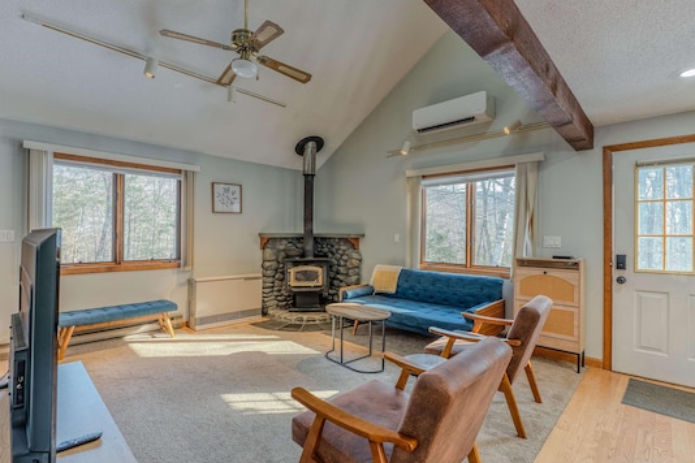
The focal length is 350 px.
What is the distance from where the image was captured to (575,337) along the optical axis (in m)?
3.11

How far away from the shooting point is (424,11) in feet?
13.6

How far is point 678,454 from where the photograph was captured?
1.95m

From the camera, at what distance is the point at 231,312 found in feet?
16.2

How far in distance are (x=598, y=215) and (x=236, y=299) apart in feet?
14.6

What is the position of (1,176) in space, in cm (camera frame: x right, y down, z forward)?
(-333, -53, 360)

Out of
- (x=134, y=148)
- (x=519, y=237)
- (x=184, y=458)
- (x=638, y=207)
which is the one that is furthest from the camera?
(x=134, y=148)

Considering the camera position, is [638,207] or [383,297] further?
[383,297]

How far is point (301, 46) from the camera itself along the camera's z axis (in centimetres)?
380

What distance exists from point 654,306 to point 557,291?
0.77m

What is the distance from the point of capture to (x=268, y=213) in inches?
221

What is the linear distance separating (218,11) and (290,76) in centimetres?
98

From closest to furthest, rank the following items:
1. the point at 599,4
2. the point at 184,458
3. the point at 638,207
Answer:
the point at 599,4, the point at 184,458, the point at 638,207

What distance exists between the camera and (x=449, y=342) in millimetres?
2457

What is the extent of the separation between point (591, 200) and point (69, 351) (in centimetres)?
542

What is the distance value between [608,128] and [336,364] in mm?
3397

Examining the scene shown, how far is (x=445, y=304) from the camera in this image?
417cm

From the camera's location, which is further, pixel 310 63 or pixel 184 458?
pixel 310 63

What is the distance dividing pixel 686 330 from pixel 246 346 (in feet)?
13.5

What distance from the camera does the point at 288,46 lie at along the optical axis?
373 cm

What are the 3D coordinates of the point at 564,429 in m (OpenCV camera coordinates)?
(1.41, 1.29, 2.21)

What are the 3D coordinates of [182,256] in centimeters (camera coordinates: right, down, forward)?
(-215, 34, 477)

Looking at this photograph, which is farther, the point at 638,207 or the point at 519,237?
the point at 519,237
